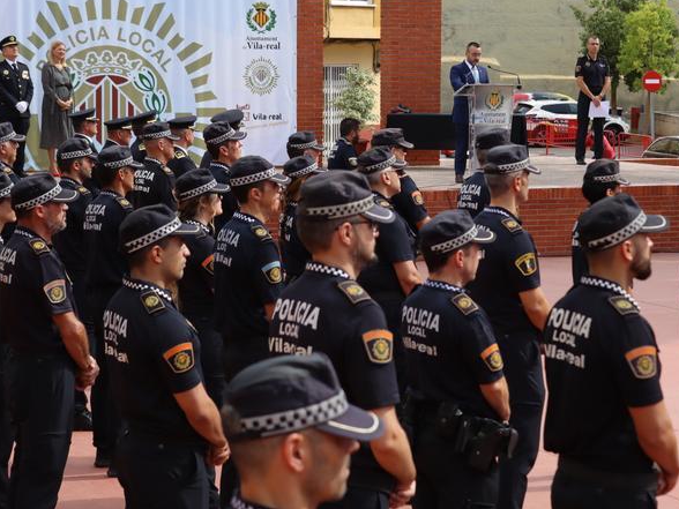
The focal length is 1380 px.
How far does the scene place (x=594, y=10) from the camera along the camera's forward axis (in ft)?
185

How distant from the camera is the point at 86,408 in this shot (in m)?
10.8

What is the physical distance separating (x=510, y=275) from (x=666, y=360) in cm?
565

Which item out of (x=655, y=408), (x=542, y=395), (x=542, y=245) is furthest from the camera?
(x=542, y=245)

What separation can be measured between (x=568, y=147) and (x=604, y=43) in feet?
53.3

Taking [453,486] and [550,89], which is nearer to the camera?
[453,486]

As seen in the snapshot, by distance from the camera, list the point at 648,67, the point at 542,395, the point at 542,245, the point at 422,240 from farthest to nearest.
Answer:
the point at 648,67
the point at 542,245
the point at 542,395
the point at 422,240

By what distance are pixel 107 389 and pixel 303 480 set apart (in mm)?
6460

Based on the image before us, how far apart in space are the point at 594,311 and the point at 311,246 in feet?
3.76

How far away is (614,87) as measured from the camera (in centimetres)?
5405

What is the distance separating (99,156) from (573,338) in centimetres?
513

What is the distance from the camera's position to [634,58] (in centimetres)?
5220

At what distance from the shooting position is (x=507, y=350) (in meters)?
7.79

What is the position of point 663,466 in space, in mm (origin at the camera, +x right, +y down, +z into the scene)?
(1256, 824, 5333)

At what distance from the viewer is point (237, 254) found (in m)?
7.62

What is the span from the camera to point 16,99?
59.5 ft

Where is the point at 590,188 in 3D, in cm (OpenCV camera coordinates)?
(164, -43, 898)

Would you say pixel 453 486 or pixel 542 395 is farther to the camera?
pixel 542 395

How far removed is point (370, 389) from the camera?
518 centimetres

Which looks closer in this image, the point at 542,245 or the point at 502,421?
the point at 502,421

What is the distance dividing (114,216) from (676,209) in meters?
12.9

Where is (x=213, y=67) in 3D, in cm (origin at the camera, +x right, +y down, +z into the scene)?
(-192, -284, 2105)

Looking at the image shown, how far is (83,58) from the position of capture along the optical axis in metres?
20.6
